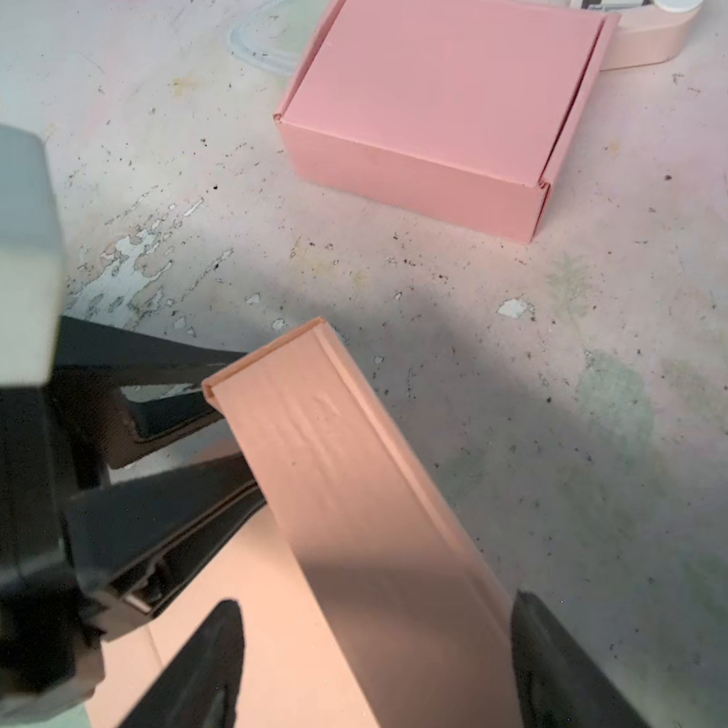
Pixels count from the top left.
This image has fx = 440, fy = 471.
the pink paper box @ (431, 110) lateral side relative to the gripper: Right
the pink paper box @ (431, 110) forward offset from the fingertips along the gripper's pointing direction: 7.7 in
